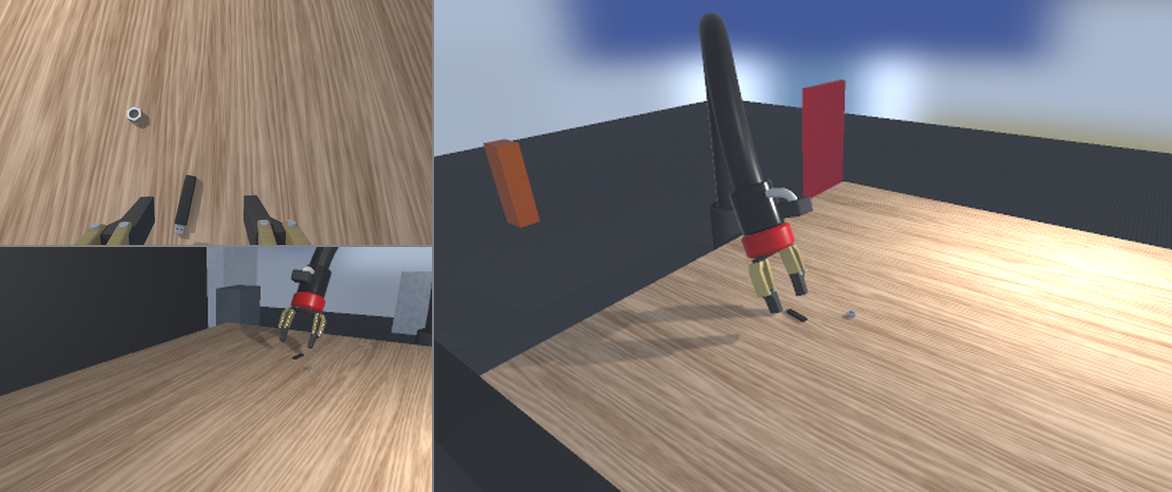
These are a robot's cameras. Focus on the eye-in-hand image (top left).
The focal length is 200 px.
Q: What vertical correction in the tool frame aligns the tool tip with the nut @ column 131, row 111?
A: up: 6.8 cm
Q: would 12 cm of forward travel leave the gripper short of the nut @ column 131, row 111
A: nope
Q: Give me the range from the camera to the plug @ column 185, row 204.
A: roughly 16.8 cm
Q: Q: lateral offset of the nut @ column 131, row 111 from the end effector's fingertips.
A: left: 6.9 cm
